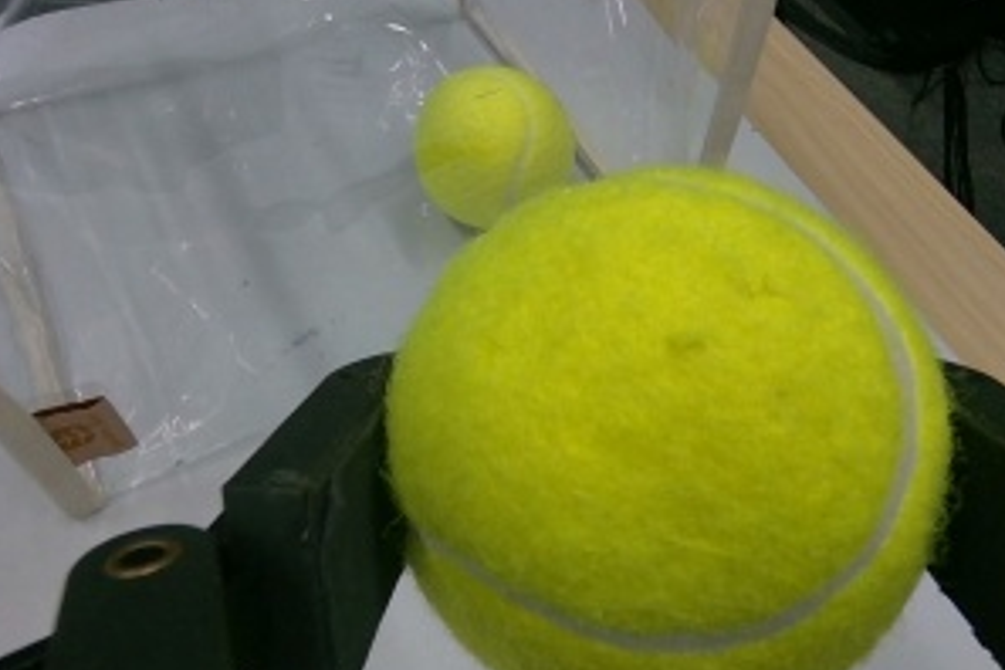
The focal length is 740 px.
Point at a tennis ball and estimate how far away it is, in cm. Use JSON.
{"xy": [495, 140], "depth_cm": 27.9}
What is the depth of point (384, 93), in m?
0.37
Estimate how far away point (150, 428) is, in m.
0.26
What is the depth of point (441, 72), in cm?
37.9
